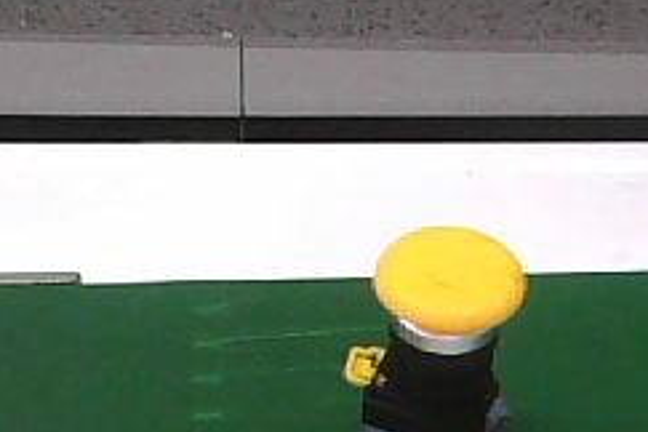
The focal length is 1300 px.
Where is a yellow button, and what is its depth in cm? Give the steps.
Location: (441, 278)
Edge pixels: (374, 281), (526, 281)
Size in the image = 526 - 374 = 152 px
Physical size: about 3.8 cm
Distance from the camera = focal length * physical size / size in the image = 1300 * 3.8 / 152 = 32.5 cm
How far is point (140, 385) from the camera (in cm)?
39.0
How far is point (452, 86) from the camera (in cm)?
60.3
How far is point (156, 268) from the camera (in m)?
0.533
